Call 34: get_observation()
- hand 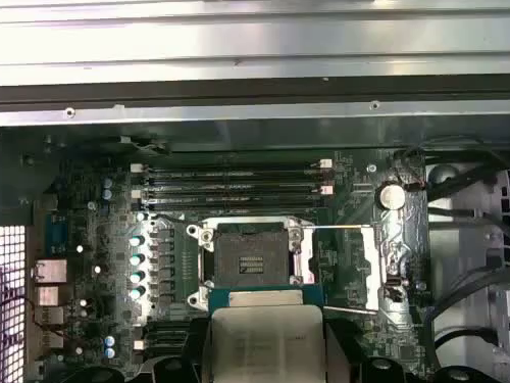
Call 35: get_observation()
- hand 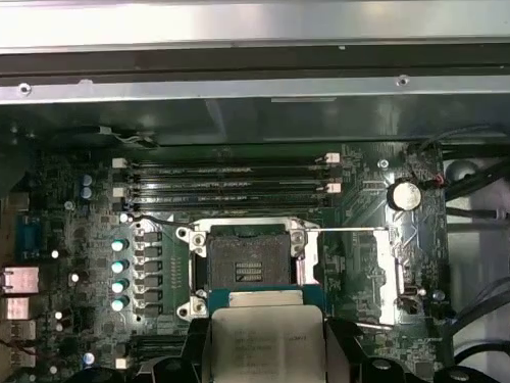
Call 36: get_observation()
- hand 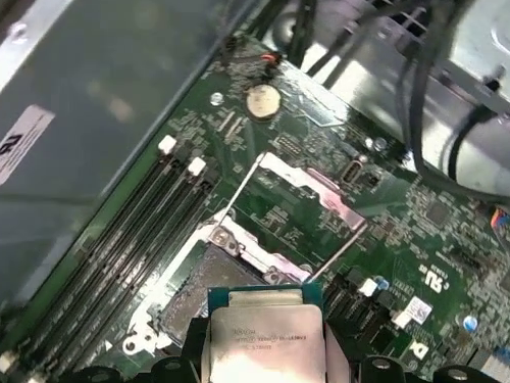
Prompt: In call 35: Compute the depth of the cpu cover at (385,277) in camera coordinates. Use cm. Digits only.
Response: 28.4

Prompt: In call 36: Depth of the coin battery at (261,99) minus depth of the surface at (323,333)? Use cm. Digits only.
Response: 7.9

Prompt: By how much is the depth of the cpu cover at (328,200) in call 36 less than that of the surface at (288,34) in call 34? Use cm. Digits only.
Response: 11.3

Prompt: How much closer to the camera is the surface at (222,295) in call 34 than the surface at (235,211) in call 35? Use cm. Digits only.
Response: 13.4

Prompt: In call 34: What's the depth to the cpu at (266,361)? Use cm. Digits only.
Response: 15.3

